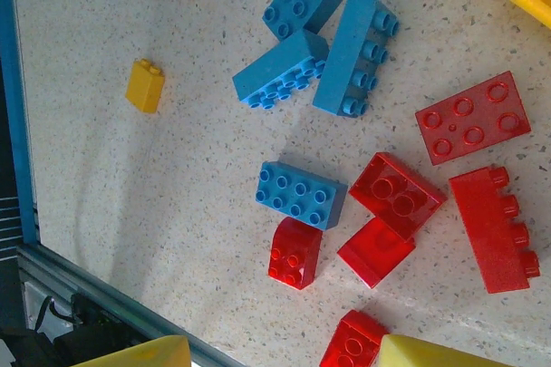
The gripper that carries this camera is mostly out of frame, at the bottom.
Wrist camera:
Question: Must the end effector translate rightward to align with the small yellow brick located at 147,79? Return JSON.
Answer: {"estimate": false}

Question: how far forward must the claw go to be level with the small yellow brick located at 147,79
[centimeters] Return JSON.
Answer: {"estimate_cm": 28.7}

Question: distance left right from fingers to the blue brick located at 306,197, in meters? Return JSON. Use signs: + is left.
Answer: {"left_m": -0.018}

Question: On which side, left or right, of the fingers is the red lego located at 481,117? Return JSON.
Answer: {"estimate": "right"}

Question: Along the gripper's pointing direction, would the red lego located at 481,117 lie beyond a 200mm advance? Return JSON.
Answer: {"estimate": false}

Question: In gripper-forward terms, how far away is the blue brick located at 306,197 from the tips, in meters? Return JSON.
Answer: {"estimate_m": 0.163}

